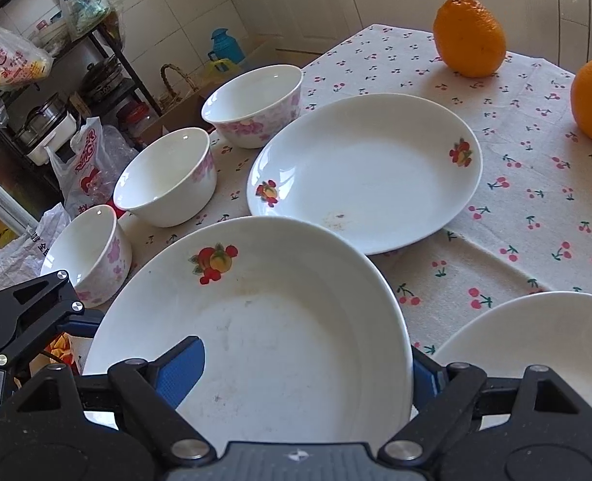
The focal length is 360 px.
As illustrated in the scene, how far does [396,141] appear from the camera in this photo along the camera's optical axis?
30.6 centimetres

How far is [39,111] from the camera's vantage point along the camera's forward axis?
1.063 meters

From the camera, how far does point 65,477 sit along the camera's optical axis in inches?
1.59

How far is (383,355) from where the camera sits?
0.394ft

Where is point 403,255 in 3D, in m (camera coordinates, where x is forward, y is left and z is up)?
(0.241, -0.074, -0.010)

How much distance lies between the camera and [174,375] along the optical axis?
10.4cm

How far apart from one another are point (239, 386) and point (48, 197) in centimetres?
152.8

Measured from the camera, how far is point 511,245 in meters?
0.216

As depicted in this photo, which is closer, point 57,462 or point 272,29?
point 57,462

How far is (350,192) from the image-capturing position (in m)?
0.291

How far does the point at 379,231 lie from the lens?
0.256 meters

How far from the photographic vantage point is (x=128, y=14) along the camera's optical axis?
135.5 cm

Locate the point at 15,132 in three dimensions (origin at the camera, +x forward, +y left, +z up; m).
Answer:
(1.238, 1.287, 0.518)

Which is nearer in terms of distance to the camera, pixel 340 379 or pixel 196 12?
pixel 340 379

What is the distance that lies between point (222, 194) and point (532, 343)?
11.56 inches

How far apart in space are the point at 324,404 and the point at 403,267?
0.421 ft

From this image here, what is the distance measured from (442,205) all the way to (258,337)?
0.542 feet

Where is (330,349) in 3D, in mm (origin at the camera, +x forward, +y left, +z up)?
(145, -14, -45)

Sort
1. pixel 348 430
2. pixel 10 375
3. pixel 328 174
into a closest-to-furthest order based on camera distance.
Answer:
pixel 348 430 < pixel 10 375 < pixel 328 174

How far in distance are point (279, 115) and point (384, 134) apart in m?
0.098

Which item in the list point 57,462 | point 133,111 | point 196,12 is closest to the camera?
point 57,462

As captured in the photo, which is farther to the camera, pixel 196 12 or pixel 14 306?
pixel 196 12

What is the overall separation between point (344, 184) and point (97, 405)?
256 millimetres
